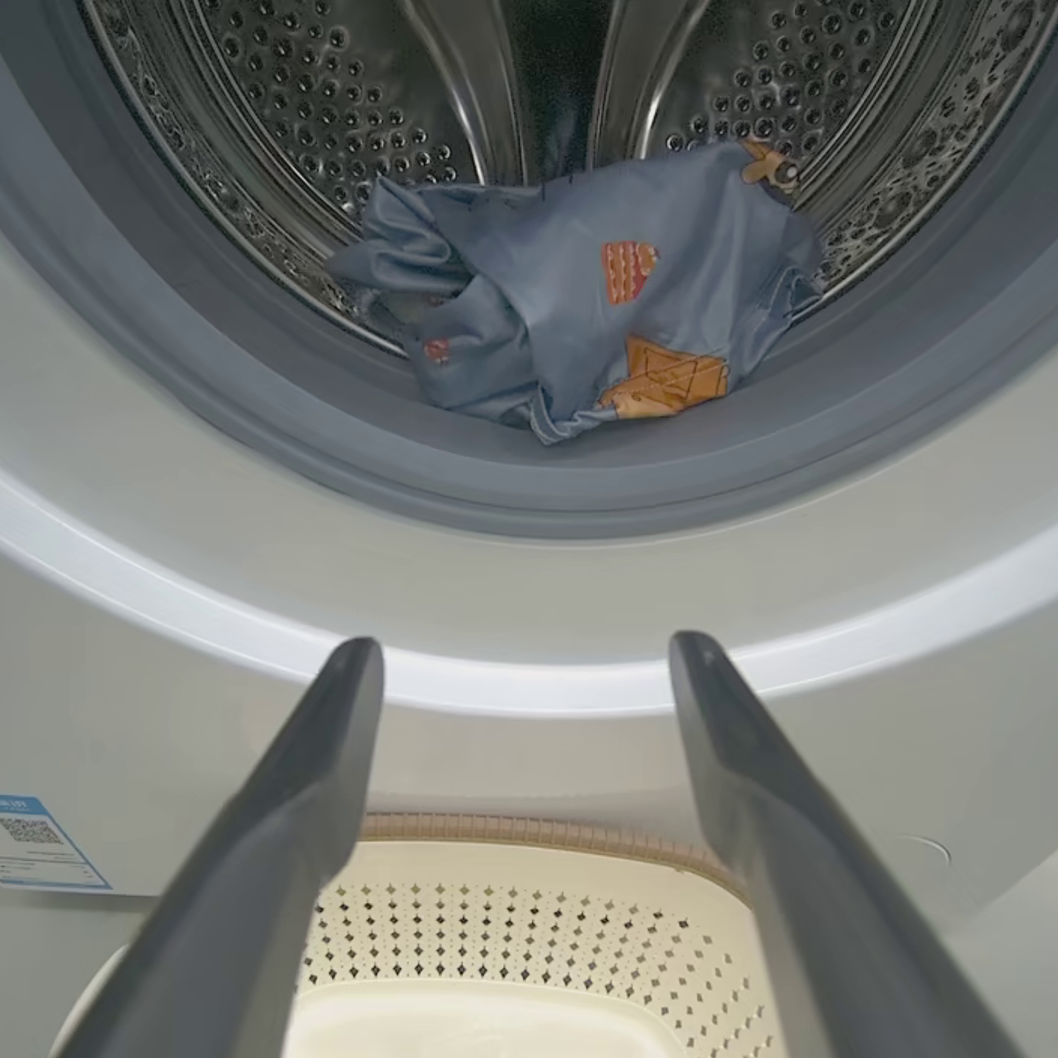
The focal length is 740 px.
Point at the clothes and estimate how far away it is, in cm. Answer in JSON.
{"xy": [586, 301], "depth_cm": 23.8}
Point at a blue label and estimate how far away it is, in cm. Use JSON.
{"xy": [8, 839], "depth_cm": 38.7}
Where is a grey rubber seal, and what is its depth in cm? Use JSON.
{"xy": [226, 374], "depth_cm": 21.9}
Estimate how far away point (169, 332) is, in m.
0.211
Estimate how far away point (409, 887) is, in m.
0.360
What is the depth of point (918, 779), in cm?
31.9
